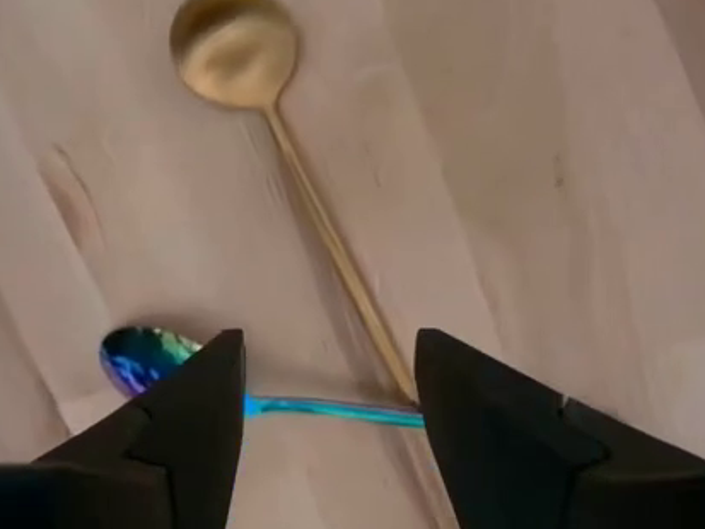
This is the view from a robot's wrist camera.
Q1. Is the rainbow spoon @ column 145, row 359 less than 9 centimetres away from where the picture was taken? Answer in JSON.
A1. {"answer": false}

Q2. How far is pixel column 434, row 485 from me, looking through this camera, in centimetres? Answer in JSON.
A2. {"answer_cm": 22.3}

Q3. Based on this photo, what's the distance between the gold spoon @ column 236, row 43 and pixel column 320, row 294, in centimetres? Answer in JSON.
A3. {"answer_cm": 9.1}

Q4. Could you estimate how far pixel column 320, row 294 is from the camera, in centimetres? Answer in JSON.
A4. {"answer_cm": 20.3}

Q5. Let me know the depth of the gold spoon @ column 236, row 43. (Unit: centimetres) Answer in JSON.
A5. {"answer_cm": 16.4}

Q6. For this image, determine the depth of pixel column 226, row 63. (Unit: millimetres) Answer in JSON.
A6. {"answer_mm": 168}

